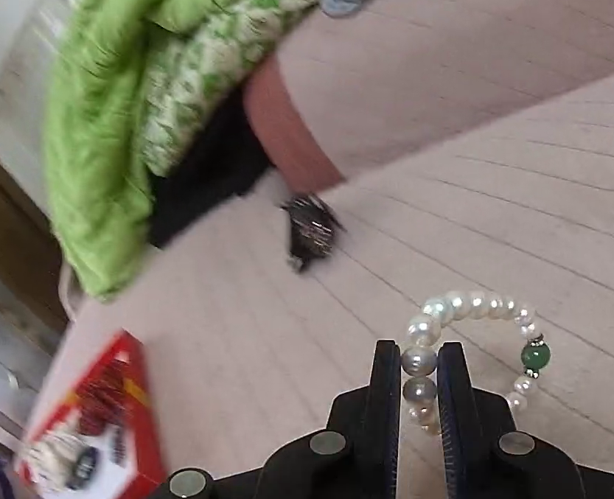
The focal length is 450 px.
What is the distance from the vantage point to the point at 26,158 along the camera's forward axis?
1.102m

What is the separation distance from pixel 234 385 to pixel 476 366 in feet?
0.694

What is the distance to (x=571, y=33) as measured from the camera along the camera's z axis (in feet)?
1.131

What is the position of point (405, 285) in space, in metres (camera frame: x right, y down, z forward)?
(0.070, 0.026, 0.318)

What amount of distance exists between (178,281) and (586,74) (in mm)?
538

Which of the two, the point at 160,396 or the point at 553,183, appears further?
the point at 160,396

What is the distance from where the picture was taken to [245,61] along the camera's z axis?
0.514 m

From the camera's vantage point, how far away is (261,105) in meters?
0.542

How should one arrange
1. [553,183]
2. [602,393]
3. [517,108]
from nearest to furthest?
[602,393]
[553,183]
[517,108]

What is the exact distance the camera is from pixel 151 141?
2.116 ft

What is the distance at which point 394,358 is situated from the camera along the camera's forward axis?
111 mm

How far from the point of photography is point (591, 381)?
18.1 centimetres

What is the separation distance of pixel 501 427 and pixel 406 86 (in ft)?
1.380

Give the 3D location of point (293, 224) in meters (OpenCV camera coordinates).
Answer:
(-0.012, -0.023, 0.417)

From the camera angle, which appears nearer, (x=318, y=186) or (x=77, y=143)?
(x=318, y=186)

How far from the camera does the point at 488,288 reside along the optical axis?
265 millimetres

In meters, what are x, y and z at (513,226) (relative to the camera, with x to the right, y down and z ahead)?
(0.140, -0.015, 0.286)

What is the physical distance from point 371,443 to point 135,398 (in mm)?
386

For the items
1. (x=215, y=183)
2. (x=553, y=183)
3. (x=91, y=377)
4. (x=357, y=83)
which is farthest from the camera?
(x=215, y=183)

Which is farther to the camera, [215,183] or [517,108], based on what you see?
[215,183]

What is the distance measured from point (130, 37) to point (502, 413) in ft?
2.191

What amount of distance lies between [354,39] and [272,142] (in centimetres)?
17.2

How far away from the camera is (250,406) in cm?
33.5
